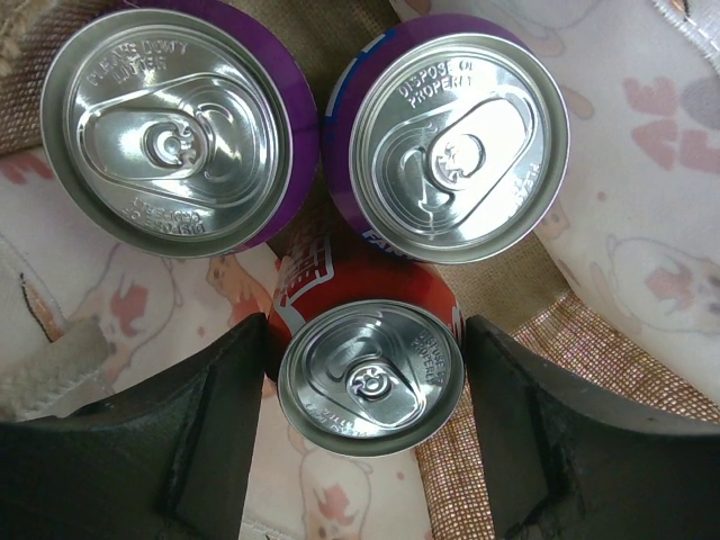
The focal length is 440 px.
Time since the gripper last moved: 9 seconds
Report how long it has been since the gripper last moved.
It has been 9 seconds since the gripper last moved.
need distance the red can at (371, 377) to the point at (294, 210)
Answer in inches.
About 2.0 inches
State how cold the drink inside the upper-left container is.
I can't tell the drink's temperature from a photo.
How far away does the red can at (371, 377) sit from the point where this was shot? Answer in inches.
About 4.9 inches
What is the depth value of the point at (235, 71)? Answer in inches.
About 3.6 inches
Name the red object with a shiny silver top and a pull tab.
It is a drink can.
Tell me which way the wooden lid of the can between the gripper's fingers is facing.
The lid of that can is metal, not wooden, and it faces the camera.
